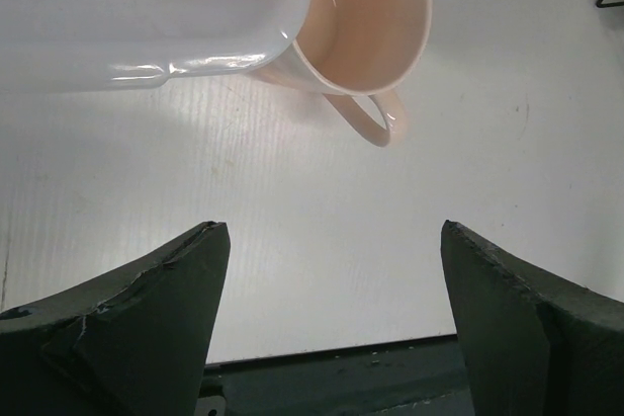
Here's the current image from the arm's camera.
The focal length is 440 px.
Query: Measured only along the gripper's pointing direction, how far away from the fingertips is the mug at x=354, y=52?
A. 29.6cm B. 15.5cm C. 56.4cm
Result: B.
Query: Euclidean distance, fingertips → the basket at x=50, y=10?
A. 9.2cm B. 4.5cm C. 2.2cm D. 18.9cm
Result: D.
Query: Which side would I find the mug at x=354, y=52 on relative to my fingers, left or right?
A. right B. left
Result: A.
